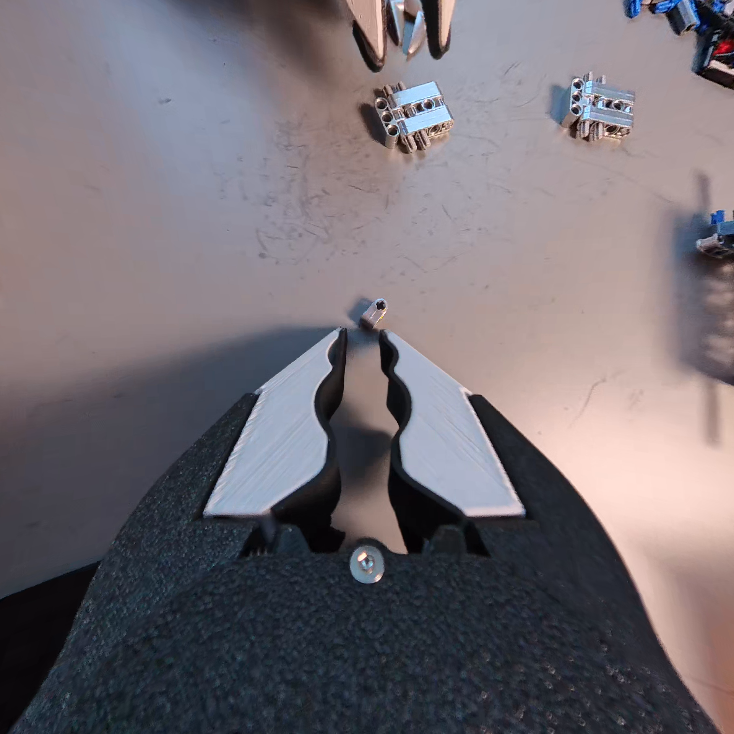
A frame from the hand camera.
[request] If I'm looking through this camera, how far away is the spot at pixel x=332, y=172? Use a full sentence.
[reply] Judging by eye, the spot at pixel x=332, y=172 is 165 mm from the camera.
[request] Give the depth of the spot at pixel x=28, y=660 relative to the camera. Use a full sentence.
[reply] The camera's distance to the spot at pixel x=28, y=660 comes out to 117 mm.
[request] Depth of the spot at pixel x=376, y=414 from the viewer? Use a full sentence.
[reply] Looking through the camera, the spot at pixel x=376, y=414 is about 152 mm away.
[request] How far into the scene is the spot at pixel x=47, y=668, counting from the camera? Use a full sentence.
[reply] The spot at pixel x=47, y=668 lies at roughly 117 mm from the camera.
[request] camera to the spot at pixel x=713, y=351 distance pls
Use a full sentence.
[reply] Judging by eye, the spot at pixel x=713, y=351 is 168 mm from the camera.
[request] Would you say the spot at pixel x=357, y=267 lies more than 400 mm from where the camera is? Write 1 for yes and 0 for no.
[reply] 0
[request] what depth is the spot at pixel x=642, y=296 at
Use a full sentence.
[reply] From the viewpoint of this photo, the spot at pixel x=642, y=296 is 169 mm away.
